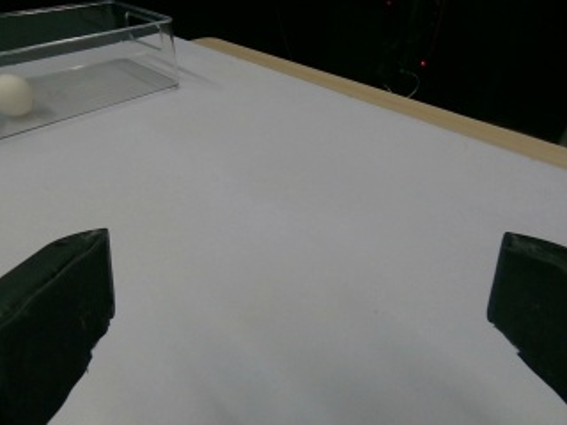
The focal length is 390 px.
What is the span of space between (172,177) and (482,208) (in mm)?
237

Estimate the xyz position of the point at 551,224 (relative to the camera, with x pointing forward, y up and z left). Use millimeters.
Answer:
(275, -8, -185)

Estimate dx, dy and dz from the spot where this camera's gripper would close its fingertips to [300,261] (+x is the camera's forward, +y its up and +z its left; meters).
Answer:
(0.127, -0.022, -0.008)

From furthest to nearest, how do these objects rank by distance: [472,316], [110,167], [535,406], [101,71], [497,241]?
1. [101,71]
2. [110,167]
3. [497,241]
4. [472,316]
5. [535,406]

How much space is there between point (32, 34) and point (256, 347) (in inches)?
18.81

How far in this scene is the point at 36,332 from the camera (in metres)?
0.058

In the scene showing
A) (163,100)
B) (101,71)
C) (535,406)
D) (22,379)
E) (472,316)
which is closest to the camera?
(22,379)

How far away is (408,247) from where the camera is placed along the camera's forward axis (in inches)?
9.96

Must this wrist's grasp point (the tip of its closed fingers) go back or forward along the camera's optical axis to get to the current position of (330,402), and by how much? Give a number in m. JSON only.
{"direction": "forward", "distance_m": 0.060}

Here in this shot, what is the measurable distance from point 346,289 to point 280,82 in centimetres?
32.5

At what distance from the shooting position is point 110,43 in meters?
0.387

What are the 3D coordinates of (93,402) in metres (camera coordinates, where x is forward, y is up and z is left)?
(0.168, -0.086, 0.086)

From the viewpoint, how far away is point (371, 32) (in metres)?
1.359

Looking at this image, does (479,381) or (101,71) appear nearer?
(479,381)

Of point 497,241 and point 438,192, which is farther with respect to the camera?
point 438,192

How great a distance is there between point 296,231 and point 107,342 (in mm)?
133

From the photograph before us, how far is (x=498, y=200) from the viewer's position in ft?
0.967

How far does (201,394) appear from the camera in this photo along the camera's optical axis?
17.3cm

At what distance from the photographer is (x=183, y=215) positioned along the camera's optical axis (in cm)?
27.1

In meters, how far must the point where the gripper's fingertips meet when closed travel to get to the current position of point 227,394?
0.100

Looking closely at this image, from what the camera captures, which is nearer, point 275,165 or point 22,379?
point 22,379

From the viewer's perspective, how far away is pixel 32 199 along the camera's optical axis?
0.925 ft

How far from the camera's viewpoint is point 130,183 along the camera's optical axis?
0.986 ft

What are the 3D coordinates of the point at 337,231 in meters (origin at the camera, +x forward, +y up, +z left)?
(0.263, -0.013, -0.036)

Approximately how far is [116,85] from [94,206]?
23.2cm

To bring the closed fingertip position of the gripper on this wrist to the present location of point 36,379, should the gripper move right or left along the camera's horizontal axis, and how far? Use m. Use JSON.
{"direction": "left", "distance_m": 0.042}

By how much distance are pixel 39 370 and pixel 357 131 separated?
34.9 centimetres
